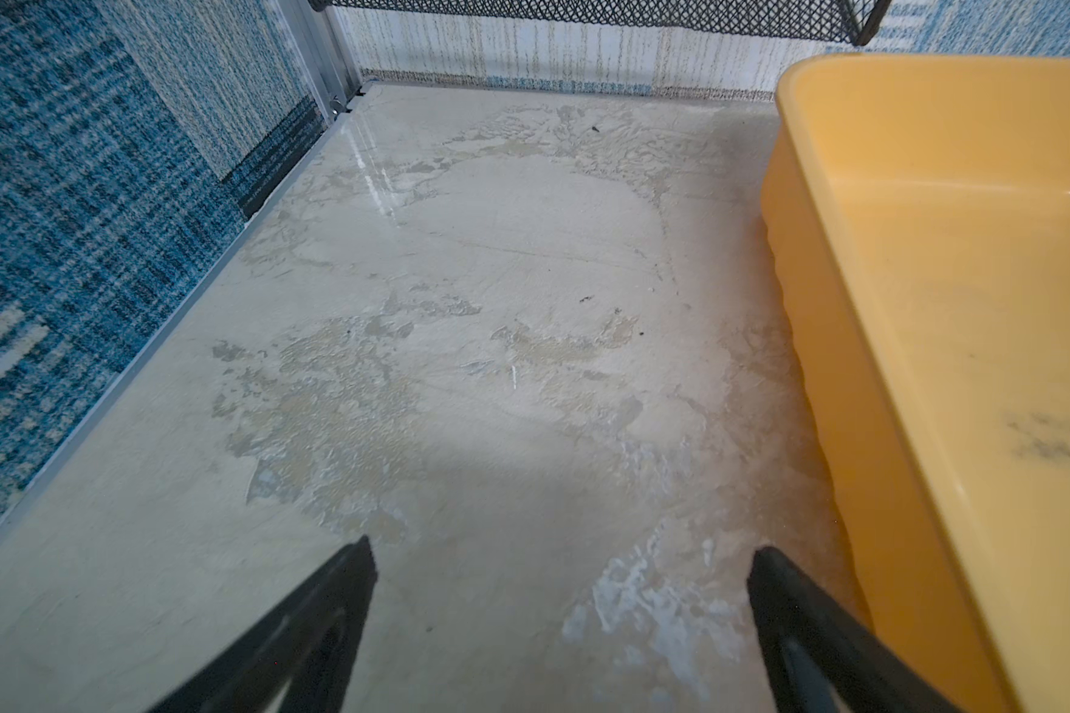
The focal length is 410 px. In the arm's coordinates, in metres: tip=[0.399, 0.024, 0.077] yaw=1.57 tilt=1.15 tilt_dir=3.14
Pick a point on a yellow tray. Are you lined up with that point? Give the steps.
Yellow tray: pixel (966, 187)
Going straight down, the gripper lands at: (569, 609)
Gap right in the image ≈ 0.251 m
Gap up in the image ≈ 0.205 m
Image right, in the arm's axes = (cos(yaw), sin(yaw)) = (cos(1.57), sin(1.57)) = (0.001, 1.000)
Image up, in the arm's axes = (-sin(yaw), cos(yaw)) = (-1.000, 0.001)
Move = gap right × image right + gap up × image up = 0.251 × (0.001, 1.000) + 0.205 × (-1.000, 0.001) = (-0.205, 0.251) m
Goal = tip + move = (0.399, 0.024) + (-0.205, 0.251) = (0.194, 0.275) m
Length of the move = √((-0.205)² + 0.251²) = 0.324 m
Lined up (within 0.02 m)? 0.324 ≥ 0.02, so no
